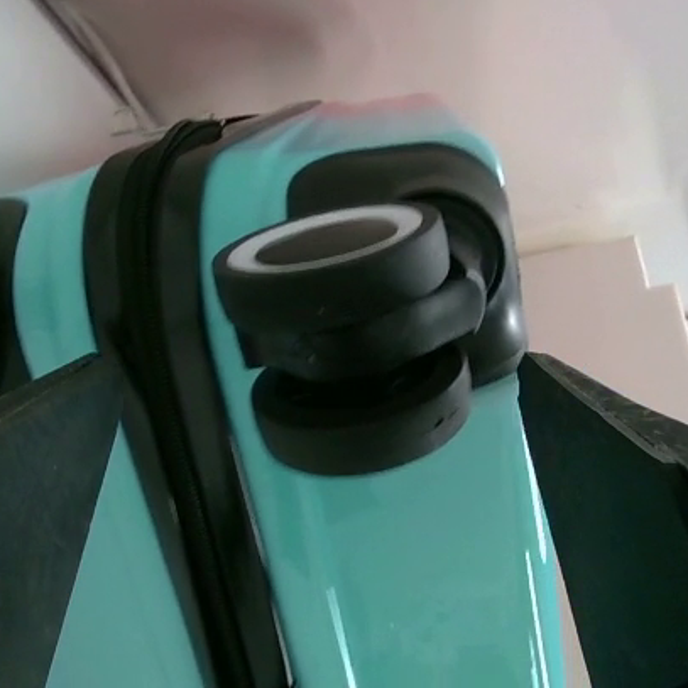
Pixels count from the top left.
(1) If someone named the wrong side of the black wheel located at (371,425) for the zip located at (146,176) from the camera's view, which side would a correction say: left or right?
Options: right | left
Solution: left
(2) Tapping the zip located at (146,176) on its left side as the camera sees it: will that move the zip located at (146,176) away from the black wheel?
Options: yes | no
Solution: no
